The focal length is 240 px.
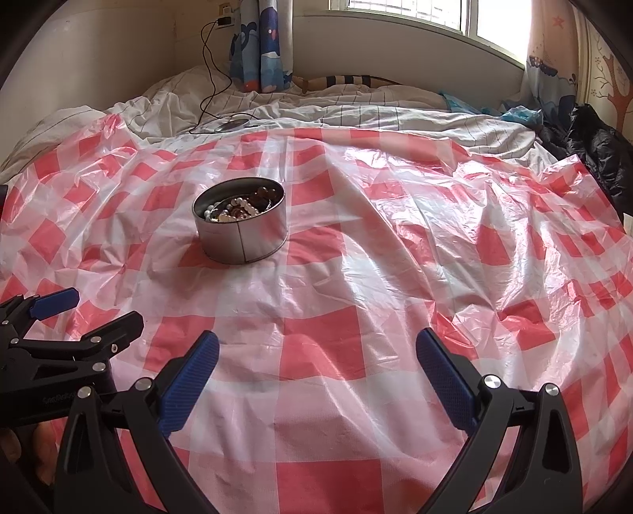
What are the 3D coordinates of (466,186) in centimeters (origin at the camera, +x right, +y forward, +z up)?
(23.8, 32.3, 12.8)

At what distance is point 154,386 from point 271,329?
11.5 cm

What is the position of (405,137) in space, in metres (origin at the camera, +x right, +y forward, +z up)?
(0.171, 0.404, 0.250)

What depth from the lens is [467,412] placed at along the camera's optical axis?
5.8 cm

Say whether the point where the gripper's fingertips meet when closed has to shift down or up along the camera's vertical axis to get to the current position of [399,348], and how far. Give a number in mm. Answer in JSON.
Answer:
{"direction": "down", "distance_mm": 19}

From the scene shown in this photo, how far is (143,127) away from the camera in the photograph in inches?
19.45

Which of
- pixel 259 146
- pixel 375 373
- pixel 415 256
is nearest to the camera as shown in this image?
pixel 375 373

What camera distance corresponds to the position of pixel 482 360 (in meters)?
0.137

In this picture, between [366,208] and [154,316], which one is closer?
[154,316]

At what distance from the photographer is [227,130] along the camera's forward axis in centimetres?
53.5

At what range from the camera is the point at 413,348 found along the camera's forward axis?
0.149m

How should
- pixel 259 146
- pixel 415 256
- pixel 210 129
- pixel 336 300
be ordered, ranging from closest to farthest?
pixel 336 300 → pixel 415 256 → pixel 259 146 → pixel 210 129

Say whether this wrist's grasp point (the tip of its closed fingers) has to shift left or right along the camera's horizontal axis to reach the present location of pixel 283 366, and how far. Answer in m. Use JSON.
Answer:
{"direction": "left", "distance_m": 0.024}

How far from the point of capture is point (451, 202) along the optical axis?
0.285 m

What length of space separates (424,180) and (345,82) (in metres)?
0.765

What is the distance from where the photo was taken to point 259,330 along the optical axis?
175 mm

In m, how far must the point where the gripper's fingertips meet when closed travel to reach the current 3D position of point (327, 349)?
0.036

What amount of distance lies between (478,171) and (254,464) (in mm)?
561

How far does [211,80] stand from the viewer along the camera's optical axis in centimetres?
63.3

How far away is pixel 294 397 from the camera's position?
0.133 m

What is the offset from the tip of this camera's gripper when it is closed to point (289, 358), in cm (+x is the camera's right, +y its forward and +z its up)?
(-2.0, 2.7, -2.6)

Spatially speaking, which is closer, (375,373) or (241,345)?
(375,373)

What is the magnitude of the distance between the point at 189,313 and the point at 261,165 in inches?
10.99

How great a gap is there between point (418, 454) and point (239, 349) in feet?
0.451

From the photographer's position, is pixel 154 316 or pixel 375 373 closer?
pixel 375 373

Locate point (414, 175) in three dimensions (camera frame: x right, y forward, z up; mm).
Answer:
(161, 362, 150)

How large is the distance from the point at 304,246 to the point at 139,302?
6.98 inches
